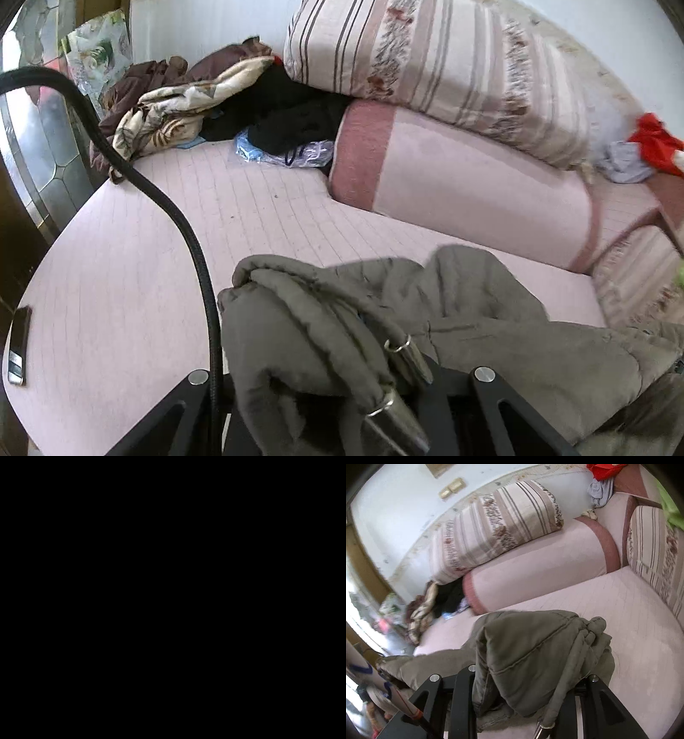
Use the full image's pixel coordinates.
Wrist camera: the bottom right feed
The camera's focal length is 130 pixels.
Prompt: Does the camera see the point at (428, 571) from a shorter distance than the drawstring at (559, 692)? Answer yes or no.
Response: No.

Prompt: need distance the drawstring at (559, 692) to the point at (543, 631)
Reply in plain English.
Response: The Euclidean distance from the drawstring at (559, 692) to the point at (543, 631) measures 36 millimetres.

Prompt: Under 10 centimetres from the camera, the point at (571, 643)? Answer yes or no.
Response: Yes.

